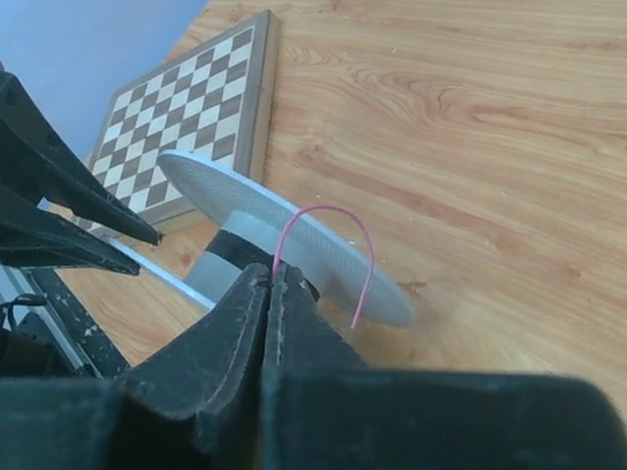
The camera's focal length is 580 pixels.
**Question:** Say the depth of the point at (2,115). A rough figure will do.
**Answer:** approximately 11 in

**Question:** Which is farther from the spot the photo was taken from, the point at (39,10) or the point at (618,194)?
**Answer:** the point at (39,10)

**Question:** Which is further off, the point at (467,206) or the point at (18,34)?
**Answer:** the point at (18,34)

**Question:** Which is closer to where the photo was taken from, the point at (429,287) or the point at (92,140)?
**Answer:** the point at (429,287)

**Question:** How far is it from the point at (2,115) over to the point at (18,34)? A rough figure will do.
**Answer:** approximately 23 in

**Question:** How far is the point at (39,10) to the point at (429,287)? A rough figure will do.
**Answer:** approximately 26 in

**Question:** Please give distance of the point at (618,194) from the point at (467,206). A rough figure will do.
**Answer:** approximately 4 in

